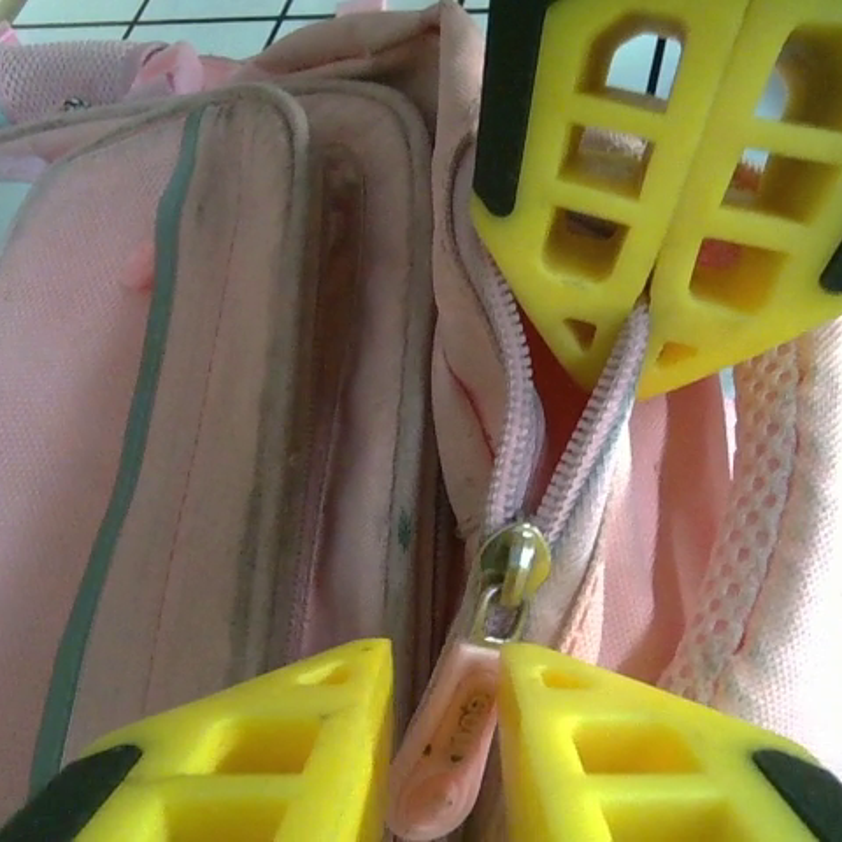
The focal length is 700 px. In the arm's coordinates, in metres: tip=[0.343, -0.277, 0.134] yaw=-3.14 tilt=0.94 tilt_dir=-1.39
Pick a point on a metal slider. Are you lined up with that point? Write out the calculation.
Metal slider: at (513, 565)
Spot straight below the gripper: (448, 678)
Error right in the image ≈ 0.010 m
Error up in the image ≈ 0.015 m
Image right, in the arm's axes = (cos(yaw), sin(yaw)) = (cos(-3.14), sin(-3.14)) = (-1.000, -0.002)
Image up, in the arm's axes = (-sin(yaw), cos(yaw)) = (0.002, -1.000)
Move = error right · image right + error up · image up = 0.010 · (-1.000, -0.002) + 0.015 · (0.002, -1.000) = (-0.010, -0.015) m
New position = tip + move = (0.343, -0.277) + (-0.010, -0.015) = (0.333, -0.292) m
Length of the move = √((-0.010)² + (-0.015)²) = 0.018 m
Lined up (within 0.02 m)? 0.018 < 0.02, so yes
